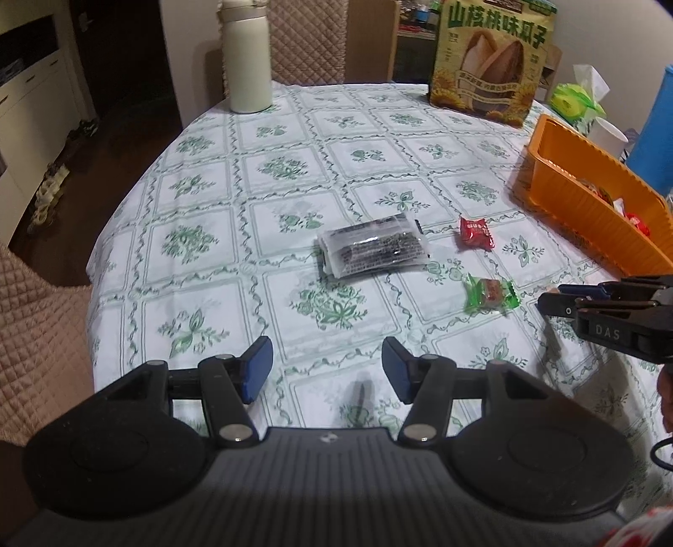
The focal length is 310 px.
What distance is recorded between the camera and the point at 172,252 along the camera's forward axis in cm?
25.2

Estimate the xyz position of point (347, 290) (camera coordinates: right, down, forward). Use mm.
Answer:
(14, 19, 235)

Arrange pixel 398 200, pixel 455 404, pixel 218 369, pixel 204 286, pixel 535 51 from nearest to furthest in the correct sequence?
pixel 218 369
pixel 455 404
pixel 204 286
pixel 398 200
pixel 535 51

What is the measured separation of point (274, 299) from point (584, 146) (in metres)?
0.502

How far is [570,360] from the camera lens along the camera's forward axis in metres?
0.196

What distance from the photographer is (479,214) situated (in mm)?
296

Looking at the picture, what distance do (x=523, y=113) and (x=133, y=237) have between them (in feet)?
2.028

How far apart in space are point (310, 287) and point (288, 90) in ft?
1.311

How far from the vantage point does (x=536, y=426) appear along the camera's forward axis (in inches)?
2.07

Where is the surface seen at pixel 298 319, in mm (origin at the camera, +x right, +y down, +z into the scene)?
(-21, 37, 219)

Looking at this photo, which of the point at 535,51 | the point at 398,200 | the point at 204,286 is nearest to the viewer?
the point at 204,286

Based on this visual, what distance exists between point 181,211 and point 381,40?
947 mm

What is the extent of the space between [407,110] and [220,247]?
0.371 meters

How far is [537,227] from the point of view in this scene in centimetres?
28.9

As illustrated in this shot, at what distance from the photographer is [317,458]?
0.053 m

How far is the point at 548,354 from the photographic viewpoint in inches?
7.91

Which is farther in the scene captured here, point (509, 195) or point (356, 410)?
point (509, 195)

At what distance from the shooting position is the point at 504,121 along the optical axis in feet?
1.506

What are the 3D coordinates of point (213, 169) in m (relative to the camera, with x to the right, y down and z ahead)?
(-0.130, -0.109, 0.328)

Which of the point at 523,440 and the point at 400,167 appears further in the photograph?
the point at 400,167

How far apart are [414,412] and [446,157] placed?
366 millimetres

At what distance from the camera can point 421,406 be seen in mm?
71

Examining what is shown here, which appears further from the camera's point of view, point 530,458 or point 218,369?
point 218,369
